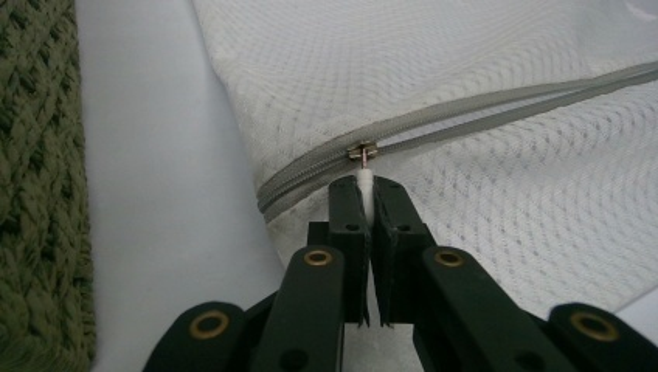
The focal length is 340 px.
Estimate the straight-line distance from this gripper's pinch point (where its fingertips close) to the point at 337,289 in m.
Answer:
0.053

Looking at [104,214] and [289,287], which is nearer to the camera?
[289,287]

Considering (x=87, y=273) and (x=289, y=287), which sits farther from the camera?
(x=87, y=273)

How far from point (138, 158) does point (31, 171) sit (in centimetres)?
4.9

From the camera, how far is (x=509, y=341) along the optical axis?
5.0 centimetres

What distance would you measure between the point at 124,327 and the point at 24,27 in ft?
0.367

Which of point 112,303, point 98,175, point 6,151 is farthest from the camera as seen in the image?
point 98,175

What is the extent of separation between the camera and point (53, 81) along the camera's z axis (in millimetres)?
127

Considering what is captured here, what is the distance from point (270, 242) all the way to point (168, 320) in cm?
4.0

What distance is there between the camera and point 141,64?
17.7 cm

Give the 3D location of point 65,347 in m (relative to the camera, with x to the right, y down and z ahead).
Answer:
(-0.065, 0.040, 0.082)

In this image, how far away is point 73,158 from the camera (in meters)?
0.122

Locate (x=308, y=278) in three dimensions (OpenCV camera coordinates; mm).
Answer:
(-4, 18, 66)

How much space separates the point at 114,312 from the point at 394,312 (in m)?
0.088

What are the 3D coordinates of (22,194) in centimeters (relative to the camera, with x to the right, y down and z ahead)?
(-7.8, 0.2, 8.5)

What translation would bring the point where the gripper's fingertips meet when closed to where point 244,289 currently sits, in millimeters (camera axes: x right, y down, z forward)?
(-39, 28, 1)

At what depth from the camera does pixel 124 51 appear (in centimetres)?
18.2

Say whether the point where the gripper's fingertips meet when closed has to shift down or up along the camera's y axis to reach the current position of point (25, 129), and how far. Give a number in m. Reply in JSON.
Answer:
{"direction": "up", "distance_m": 0.024}

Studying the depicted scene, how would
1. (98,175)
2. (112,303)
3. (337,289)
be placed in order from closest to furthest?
(337,289)
(112,303)
(98,175)

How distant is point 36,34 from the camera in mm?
128

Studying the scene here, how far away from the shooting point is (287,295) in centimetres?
6.1

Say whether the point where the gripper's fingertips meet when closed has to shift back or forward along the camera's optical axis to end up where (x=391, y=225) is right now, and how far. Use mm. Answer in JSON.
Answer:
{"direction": "back", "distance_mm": 33}

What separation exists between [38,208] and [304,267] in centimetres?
7.4

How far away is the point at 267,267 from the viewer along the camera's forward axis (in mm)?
121

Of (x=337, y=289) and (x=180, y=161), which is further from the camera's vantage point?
(x=180, y=161)

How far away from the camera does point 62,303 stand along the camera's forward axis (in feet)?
0.288
